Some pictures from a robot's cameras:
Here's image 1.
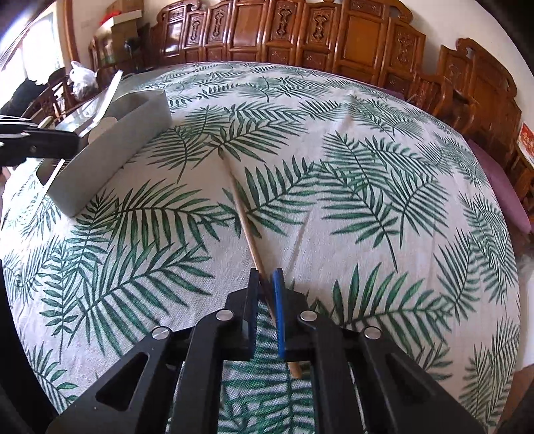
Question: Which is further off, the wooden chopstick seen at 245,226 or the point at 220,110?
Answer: point at 220,110

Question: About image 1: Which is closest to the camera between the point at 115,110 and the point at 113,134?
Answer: point at 113,134

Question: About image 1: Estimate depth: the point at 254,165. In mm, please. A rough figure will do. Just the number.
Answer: 193

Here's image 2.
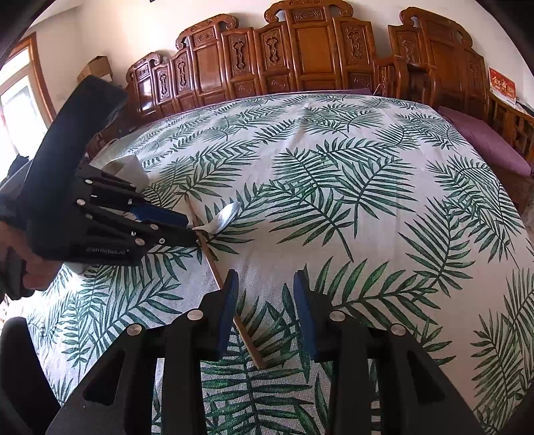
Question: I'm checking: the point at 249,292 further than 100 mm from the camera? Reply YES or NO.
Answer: YES

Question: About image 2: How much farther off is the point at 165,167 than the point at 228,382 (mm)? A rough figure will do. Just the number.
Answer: 219

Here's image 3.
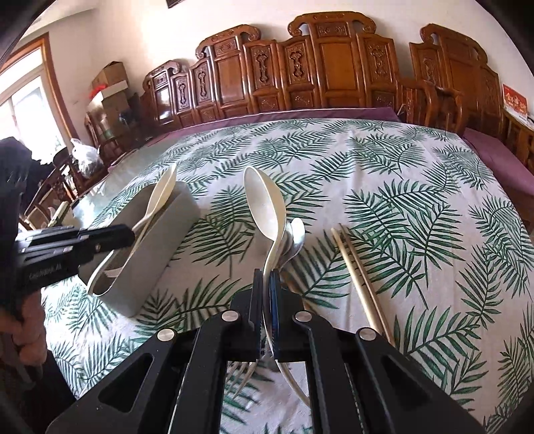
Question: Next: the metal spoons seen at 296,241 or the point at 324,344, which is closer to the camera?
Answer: point at 324,344

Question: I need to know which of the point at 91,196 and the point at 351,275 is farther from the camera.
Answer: point at 91,196

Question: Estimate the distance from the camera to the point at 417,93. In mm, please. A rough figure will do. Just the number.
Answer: 492

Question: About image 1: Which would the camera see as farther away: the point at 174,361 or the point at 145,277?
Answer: point at 145,277

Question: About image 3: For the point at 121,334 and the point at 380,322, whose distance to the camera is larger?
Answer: point at 121,334

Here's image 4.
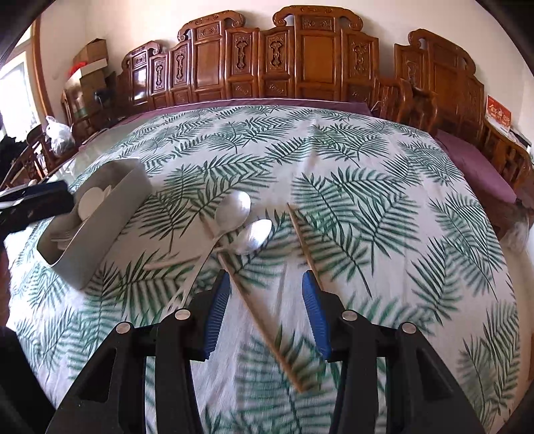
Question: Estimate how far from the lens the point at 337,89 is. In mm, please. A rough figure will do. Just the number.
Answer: 916

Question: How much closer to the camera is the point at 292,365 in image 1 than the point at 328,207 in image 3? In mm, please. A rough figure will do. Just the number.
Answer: 162

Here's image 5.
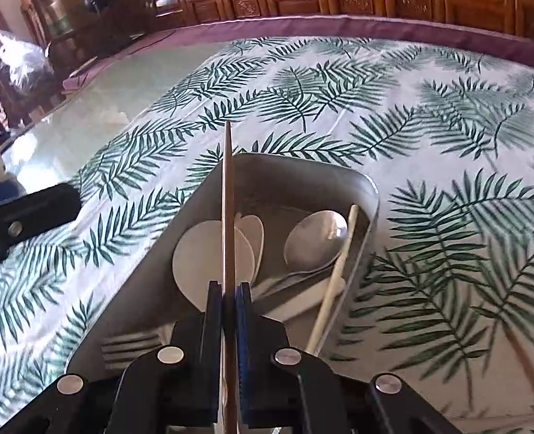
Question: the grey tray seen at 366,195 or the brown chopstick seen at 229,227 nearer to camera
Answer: brown chopstick

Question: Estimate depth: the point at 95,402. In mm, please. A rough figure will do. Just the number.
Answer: 61

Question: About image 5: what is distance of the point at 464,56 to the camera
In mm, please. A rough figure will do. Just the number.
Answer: 404

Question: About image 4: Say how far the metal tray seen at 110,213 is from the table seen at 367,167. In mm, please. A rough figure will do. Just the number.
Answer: 377

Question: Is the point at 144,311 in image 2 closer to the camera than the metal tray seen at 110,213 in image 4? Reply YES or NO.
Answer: YES

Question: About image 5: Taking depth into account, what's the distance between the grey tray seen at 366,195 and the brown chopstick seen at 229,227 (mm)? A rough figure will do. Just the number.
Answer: 102

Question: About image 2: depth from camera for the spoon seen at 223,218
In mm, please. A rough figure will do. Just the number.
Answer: 189

